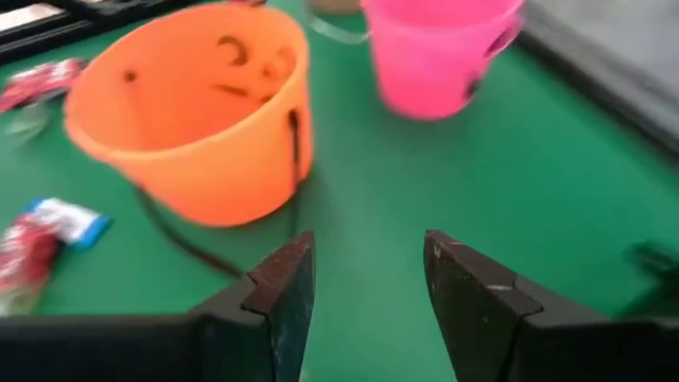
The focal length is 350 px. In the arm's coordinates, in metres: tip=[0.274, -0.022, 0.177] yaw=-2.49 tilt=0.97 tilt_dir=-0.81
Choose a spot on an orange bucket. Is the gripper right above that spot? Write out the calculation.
Orange bucket: pixel (196, 127)
Going straight down, the gripper lands at: (391, 350)
Gap right in the picture ≈ -0.189 m
Gap up in the picture ≈ 0.219 m
Picture right, in the arm's axes = (cos(yaw), sin(yaw)) = (cos(-2.49), sin(-2.49)) = (-0.795, -0.606)
Picture up, in the arm's axes = (-sin(yaw), cos(yaw)) = (0.606, -0.795)
Move = gap right × picture right + gap up × picture up = -0.189 × (-0.795, -0.606) + 0.219 × (0.606, -0.795) = (0.283, -0.060) m
New position = tip + move = (0.274, -0.022) + (0.283, -0.060) = (0.557, -0.082) m
Length of the move = √(0.283² + (-0.060)²) = 0.289 m
Lined up (within 0.02 m)? 0.289 ≥ 0.02, so no
